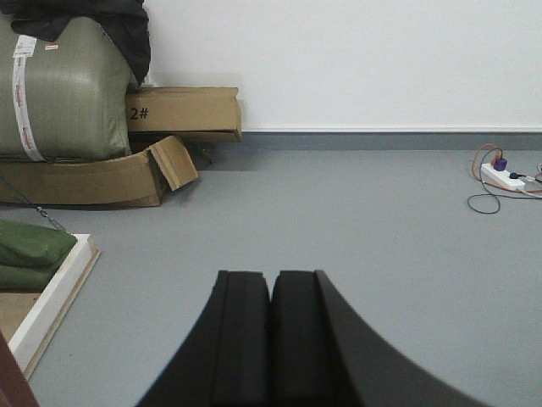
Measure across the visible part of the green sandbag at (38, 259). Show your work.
Actual size ≈ 20.5 cm
Opposite edges: (38, 226), (38, 290)
Size in pixels = 290 - 226 = 64 px
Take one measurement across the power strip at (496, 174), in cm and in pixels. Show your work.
Actual size ≈ 20.1 cm
Opposite edges: (482, 167), (523, 188)
Size in pixels = √((523 - 482)² + (188 - 167)²) = 46 px
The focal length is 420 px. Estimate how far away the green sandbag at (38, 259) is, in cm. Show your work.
Distance = focal length · actual size / size in pixels = 420 · 20.5 / 64 = 134.5 cm
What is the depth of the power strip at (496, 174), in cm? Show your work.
Distance = focal length · actual size / size in pixels = 420 · 20.1 / 46 = 183.5 cm
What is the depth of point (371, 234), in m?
1.620
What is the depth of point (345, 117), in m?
2.152
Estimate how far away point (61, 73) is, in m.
1.583
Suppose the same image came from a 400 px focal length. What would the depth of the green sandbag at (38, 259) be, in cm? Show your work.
Distance = focal length · actual size / size in pixels = 400 · 20.5 / 64 = 128.1 cm
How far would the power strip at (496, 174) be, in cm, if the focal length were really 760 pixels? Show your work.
Distance = focal length · actual size / size in pixels = 760 · 20.1 / 46 = 332.1 cm
